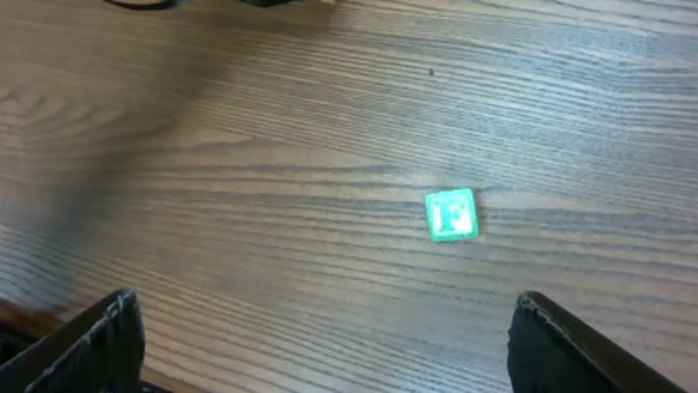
The green letter block at pixel (453, 214) has a depth from the camera of 340 mm.
The breadth of the green letter block at pixel (453, 214) is about 31 mm.
